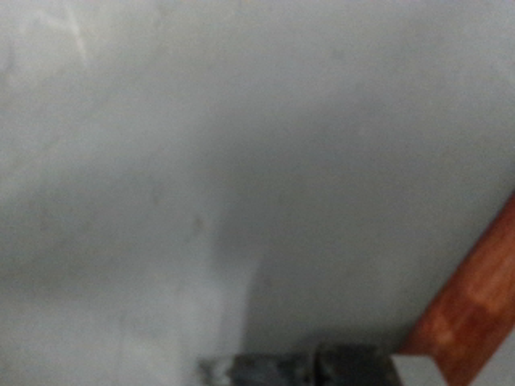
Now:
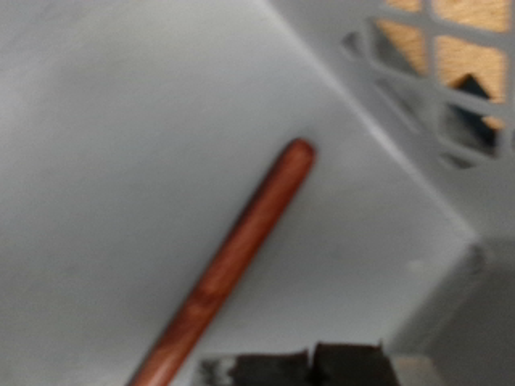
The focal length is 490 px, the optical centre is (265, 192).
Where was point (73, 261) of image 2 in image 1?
[201, 203]
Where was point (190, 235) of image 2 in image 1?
[443, 172]
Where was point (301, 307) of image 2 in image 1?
out of view
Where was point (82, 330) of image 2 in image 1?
[213, 347]
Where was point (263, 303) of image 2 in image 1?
out of view
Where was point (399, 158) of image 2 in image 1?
out of view
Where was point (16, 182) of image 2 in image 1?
[96, 24]
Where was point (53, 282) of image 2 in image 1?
[161, 243]
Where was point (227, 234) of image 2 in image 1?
out of view
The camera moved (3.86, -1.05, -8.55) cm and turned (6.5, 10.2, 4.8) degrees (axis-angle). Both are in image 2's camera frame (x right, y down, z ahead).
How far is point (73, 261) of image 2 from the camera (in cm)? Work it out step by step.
Match in image 1: (201, 203)
Lens distortion: small
Without the rotation = (201, 203) rotated by (-6.5, -10.2, -4.8) degrees = (112, 270)
Disparity in x = 112 - 73 = 39 px
Pixels from centre = 112 - 265 = -153 px
Depth = (focal length * move right - pixels from centre * move ahead) / disparity = (490 * 3.86 - (-153) * (-8.55)) / 39 = (1891.4 - 1308.15) / 39 = 583.25 / 39 = 15.0 cm
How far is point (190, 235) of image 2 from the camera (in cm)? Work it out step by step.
Match in image 1: (443, 172)
Lens distortion: small
Without the rotation = (443, 172) rotated by (-6.5, -10.2, -4.8) degrees = (349, 217)
Disparity in x = 349 - 190 = 159 px
Pixels from centre = 349 - 265 = 84 px
Depth = (focal length * move right - pixels from centre * move ahead) / disparity = (490 * 3.86 - 84 * (-8.55)) / 159 = (1891.4 - (-718.2)) / 159 = 2609.6 / 159 = 16.4 cm
